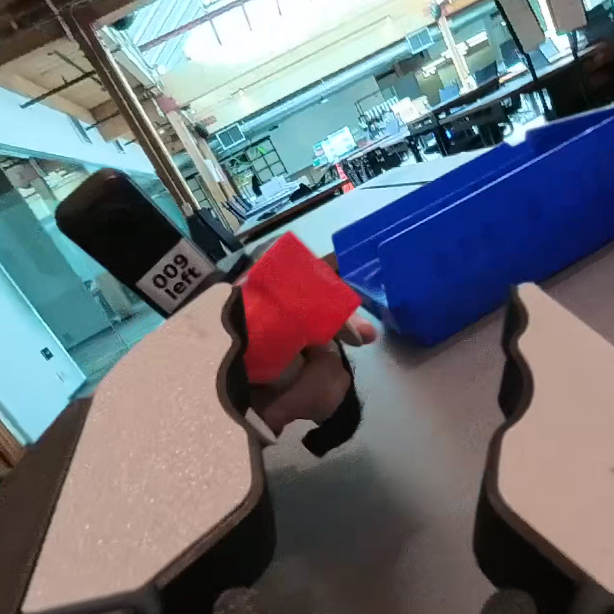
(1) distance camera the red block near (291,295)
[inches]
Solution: About 6.0in.
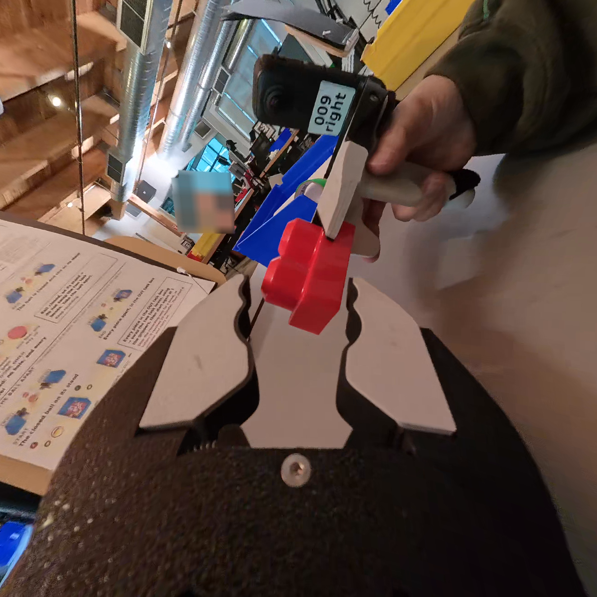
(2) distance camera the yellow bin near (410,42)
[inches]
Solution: About 20.4in.
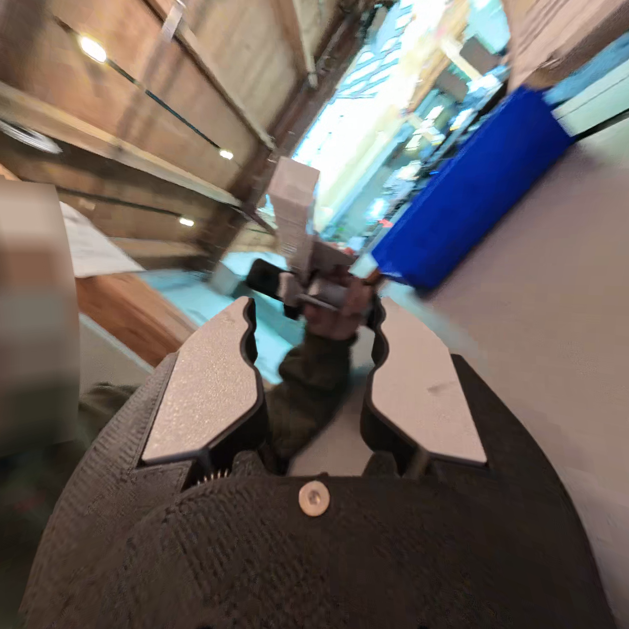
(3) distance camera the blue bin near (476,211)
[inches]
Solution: About 14.5in.
